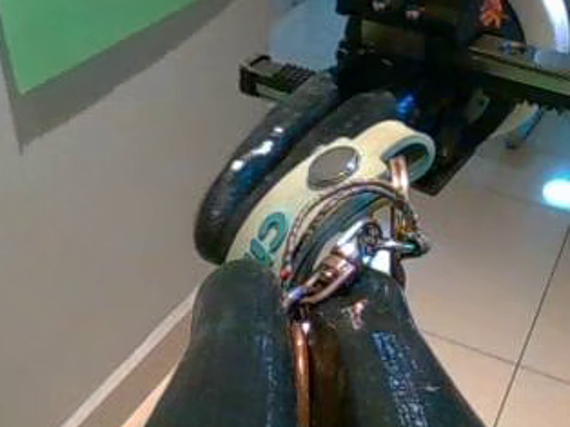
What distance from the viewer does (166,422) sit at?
0.07 m

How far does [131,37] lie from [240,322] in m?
0.88

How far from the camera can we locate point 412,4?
0.19 metres

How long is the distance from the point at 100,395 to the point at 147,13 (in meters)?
0.54

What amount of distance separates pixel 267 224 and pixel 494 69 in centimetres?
9.1

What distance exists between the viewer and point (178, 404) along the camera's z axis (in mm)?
68

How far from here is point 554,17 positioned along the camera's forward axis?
0.22m

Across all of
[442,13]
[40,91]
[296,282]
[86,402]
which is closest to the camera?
[296,282]

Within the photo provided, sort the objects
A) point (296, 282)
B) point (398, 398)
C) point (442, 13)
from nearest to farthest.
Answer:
point (398, 398) → point (296, 282) → point (442, 13)

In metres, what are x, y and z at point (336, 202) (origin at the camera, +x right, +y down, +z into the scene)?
(0.007, -0.001, 0.108)

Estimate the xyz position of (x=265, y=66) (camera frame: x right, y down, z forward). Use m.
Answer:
(-0.006, -0.044, 0.228)

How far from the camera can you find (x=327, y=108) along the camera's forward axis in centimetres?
18.9

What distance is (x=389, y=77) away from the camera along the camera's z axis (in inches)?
7.80

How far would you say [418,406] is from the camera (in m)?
0.07

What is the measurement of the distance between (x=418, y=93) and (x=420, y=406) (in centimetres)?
13.6

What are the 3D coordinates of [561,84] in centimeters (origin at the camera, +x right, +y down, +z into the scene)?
(6.4, -3.0, 17.9)

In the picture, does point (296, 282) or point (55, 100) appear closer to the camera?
point (296, 282)

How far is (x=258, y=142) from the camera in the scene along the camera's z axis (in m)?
0.17

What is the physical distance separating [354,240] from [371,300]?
0.056 ft

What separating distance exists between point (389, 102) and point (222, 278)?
0.10m

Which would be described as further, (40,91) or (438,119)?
(40,91)

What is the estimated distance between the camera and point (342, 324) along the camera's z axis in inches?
3.24

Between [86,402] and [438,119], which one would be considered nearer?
[438,119]
